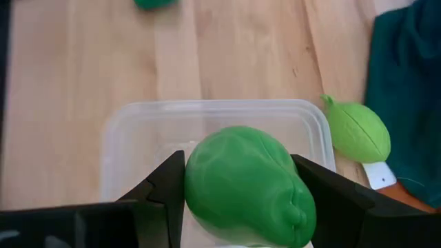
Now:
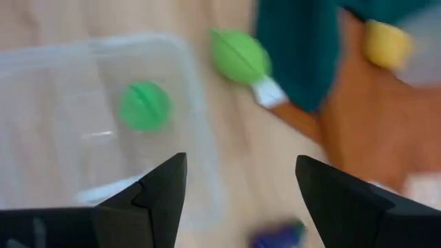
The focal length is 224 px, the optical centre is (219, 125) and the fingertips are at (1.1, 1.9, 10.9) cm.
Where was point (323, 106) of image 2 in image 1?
out of view
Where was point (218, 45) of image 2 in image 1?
[332, 113]
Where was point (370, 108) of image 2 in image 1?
out of view
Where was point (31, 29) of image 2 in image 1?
[152, 77]
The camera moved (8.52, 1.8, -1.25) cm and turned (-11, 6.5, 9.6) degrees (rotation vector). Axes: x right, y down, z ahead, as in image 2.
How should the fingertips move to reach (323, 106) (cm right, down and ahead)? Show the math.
Same point in image 1: out of view, so can't triangulate
Estimated depth: about 27.3 cm
Right of the camera = (x - centre x) * depth / focal length = (323 - 219) * 27.3 / 224 = 12.7 cm
Down from the camera = (y - centre y) * depth / focal length = (106 - 125) * 27.3 / 224 = -2.3 cm
Offset = (right, down, depth) - fingertips = (12.7, -2.3, 27.3) - (1.1, 1.9, 10.9) = (11.6, -4.2, 16.4) cm
If I closed now, would that point be between the fingertips? no
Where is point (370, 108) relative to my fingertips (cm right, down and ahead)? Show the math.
Same point in image 1: out of view, so can't triangulate
Estimated depth: about 28.2 cm
Right of the camera: about 19.3 cm
Down from the camera: about -2.2 cm
Offset = (right, down, depth) - fingertips = (19.3, -2.2, 28.2) - (1.1, 1.9, 10.9) = (18.2, -4.1, 17.3) cm
If I closed now, would that point be between the fingertips? no
